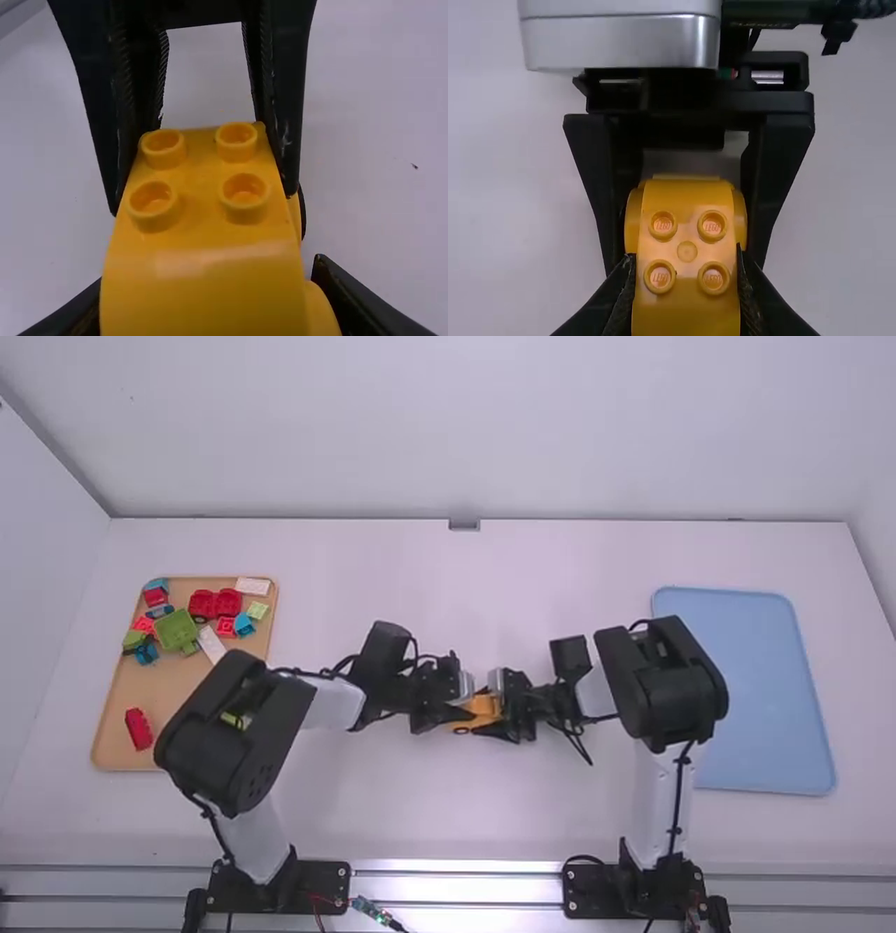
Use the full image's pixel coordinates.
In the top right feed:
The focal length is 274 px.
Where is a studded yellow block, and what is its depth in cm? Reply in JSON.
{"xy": [687, 269], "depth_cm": 8.9}
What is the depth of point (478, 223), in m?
0.152
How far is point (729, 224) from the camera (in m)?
0.095
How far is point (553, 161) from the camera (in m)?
0.173
